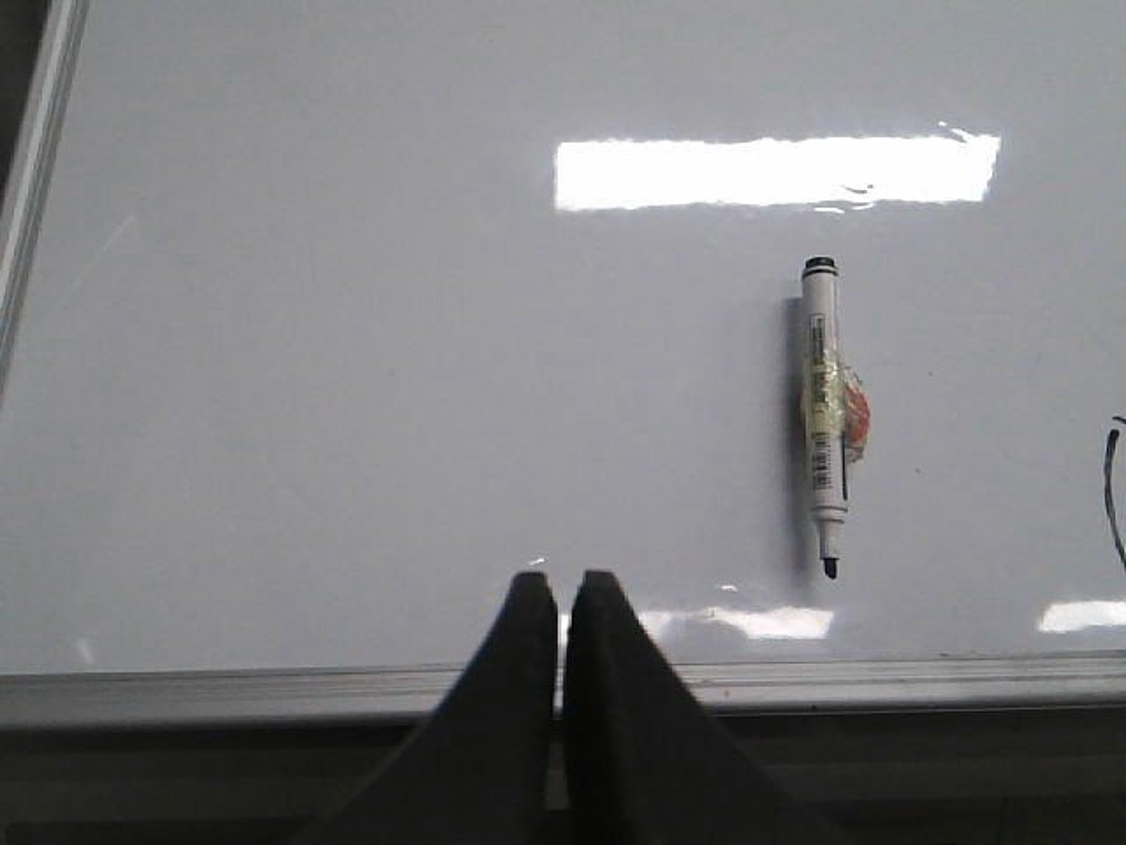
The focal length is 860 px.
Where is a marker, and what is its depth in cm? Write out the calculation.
Position in the image: (822, 374)
Edge pixels: (821, 257), (827, 574)
Size in pixels = sqrt((827 - 821)**2 + (574 - 257)**2) = 317 px
Real size ~ 13.4 cm
Distance from the camera = focal length * real size / size in pixels = 860 * 13.4 / 317 = 36.4 cm
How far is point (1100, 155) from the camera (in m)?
0.432
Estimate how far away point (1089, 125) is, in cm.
43.8
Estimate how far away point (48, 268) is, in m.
0.377
